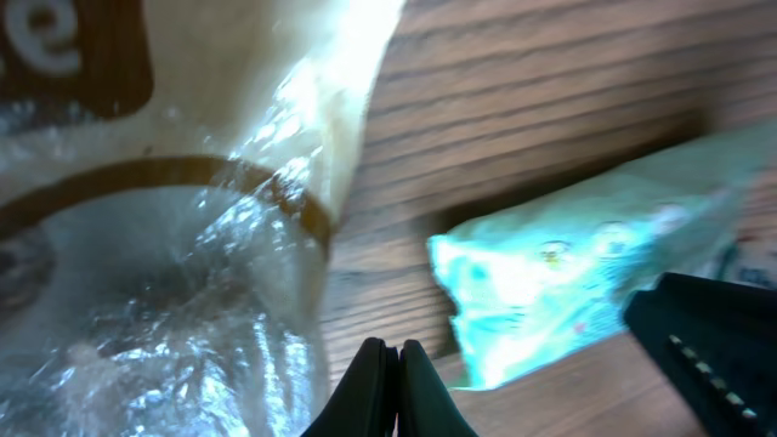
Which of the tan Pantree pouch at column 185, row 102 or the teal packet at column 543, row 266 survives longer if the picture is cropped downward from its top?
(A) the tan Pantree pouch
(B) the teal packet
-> B
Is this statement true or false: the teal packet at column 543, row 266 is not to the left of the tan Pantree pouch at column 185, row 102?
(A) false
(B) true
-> B
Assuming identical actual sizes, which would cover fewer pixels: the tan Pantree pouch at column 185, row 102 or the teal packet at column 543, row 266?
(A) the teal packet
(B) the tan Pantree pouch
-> A
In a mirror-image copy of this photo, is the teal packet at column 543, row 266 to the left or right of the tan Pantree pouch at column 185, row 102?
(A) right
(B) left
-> B
